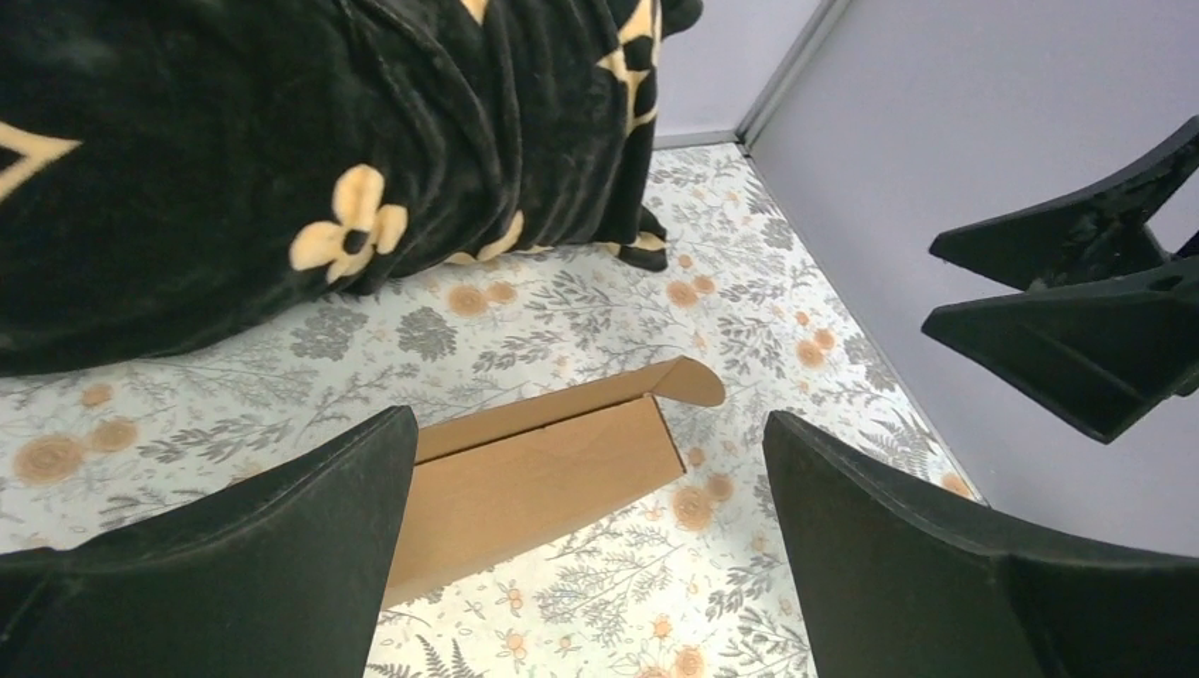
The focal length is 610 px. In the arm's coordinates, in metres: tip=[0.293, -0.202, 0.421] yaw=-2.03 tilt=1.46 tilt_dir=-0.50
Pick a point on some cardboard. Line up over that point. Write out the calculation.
Cardboard: pixel (530, 466)
Where the gripper would land: (424, 640)
Error right in the picture ≈ 0.034 m
Error up in the picture ≈ 0.078 m
Picture right, in the arm's axes = (cos(yaw), sin(yaw)) = (cos(-2.03), sin(-2.03)) = (-0.443, -0.896)
Picture up, in the arm's axes = (-sin(yaw), cos(yaw)) = (0.896, -0.443)
Move = error right × picture right + error up × picture up = 0.034 × (-0.443, -0.896) + 0.078 × (0.896, -0.443) = (0.055, -0.065) m
Target = tip + move = (0.293, -0.202) + (0.055, -0.065) = (0.348, -0.267) m
Length of the move = √(0.055² + (-0.065)²) = 0.085 m
Already lined up (within 0.02 m)? 0.085 ≥ 0.02, so no
